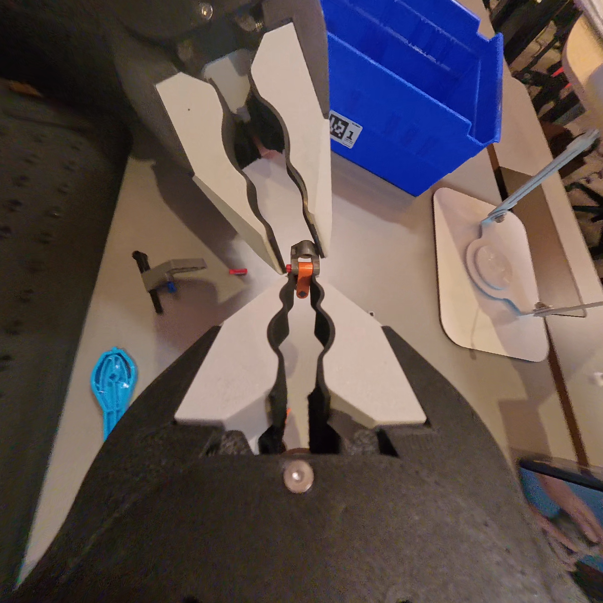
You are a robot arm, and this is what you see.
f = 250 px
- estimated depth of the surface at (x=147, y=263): 8 in
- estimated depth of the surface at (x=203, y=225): 9 in
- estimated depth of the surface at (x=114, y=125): 9 in
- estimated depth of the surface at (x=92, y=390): 7 in
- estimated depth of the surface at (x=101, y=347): 7 in
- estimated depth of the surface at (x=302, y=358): 9 in
